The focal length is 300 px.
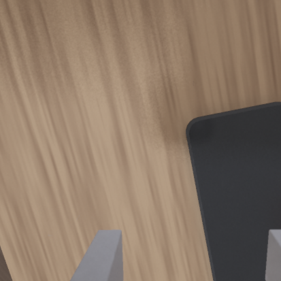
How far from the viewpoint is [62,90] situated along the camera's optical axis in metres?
0.217

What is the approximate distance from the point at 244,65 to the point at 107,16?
10.0 centimetres

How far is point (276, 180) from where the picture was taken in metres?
0.210

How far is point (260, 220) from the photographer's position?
217mm

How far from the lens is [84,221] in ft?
0.778

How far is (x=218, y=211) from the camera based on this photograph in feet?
0.716

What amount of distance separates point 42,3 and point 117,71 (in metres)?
0.066

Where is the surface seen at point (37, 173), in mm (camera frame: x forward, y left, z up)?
(232, 77, -25)

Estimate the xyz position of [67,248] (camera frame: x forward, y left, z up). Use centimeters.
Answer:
(24.3, 5.8, -8.7)

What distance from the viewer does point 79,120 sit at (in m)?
0.221

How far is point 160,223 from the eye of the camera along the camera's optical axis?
9.16 inches

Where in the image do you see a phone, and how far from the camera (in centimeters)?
(245, 193), 21.4 centimeters

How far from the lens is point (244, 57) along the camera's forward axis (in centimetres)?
20.3
